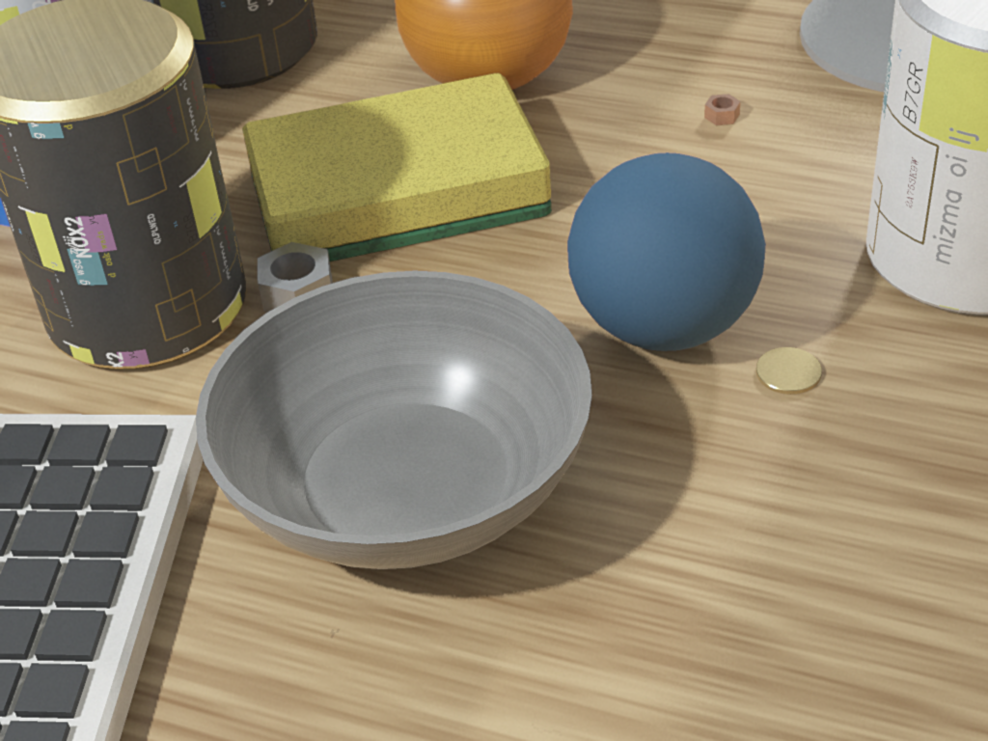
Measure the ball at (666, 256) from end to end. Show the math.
Physical size ≈ 6.5 cm
Endpoints: (666, 152), (666, 350)
Apparent size = 350 - 152 = 198 px
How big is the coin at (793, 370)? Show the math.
Physical size ≈ 2.1 cm
Endpoints: (756, 370), (821, 370)
Apparent size = 821 - 756 = 65 px
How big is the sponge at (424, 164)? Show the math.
Physical size ≈ 10.8 cm
Endpoints: (258, 198), (538, 141)
Apparent size = √((538 - 258)² + (198 - 141)²) = 286 px
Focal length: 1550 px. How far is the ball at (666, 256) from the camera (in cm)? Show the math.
Depth = focal length · physical size / apparent size = 1550 · 6.5 / 198 = 50.9 cm
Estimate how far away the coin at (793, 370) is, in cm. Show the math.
Depth = focal length · physical size / apparent size = 1550 · 2.1 / 65 = 50.1 cm
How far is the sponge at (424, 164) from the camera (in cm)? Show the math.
Depth = focal length · physical size / apparent size = 1550 · 10.8 / 286 = 58.5 cm
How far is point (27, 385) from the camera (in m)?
0.542
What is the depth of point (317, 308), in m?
0.510
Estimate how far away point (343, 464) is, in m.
0.498
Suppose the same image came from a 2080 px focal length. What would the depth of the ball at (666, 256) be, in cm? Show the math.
Depth = focal length · physical size / apparent size = 2080 · 6.5 / 198 = 68.3 cm
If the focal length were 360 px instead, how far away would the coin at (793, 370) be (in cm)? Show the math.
Depth = focal length · physical size / apparent size = 360 · 2.1 / 65 = 11.6 cm
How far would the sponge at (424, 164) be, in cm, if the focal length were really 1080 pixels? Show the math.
Depth = focal length · physical size / apparent size = 1080 · 10.8 / 286 = 40.8 cm
